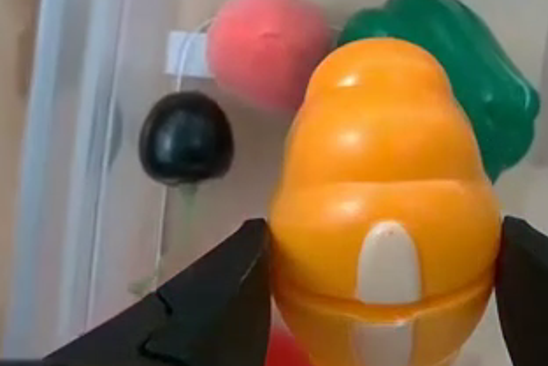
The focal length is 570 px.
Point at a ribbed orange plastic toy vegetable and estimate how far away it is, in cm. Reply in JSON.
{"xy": [383, 233], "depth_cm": 8.9}
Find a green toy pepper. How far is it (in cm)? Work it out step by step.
Location: (480, 67)
Endpoints: (380, 5), (532, 140)
Span in the image = √((532 − 380)² + (140 − 5)²) = 203 px
Physical span ≈ 5.1 cm
Distance from the camera = focal length × physical span / span in the image = 570 × 5.1 / 203 = 14.3 cm
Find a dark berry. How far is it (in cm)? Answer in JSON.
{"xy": [185, 138], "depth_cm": 14.4}
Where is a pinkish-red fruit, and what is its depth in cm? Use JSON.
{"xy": [267, 44], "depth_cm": 14.1}
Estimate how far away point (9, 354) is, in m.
0.151
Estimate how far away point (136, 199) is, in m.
0.157
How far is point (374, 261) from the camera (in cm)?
8.9
